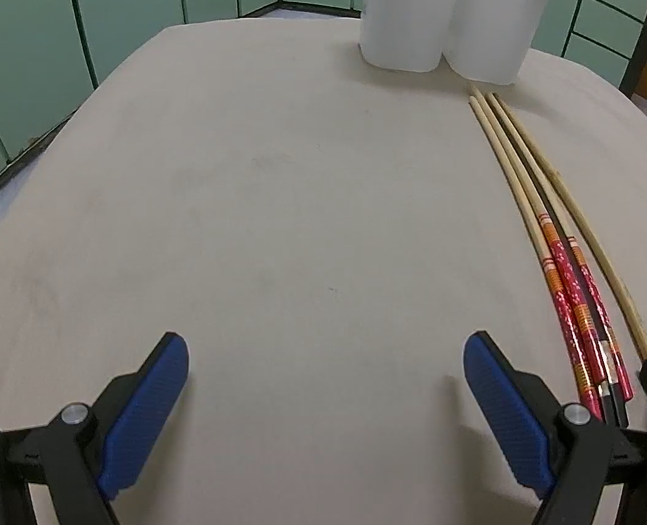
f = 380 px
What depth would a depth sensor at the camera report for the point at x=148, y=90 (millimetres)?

249

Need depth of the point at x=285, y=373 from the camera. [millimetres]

127

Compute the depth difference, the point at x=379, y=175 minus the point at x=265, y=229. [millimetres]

25

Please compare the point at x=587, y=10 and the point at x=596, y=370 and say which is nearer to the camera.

point at x=596, y=370

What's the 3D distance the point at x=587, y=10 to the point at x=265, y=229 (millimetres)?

2137

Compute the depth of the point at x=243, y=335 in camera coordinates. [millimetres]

135

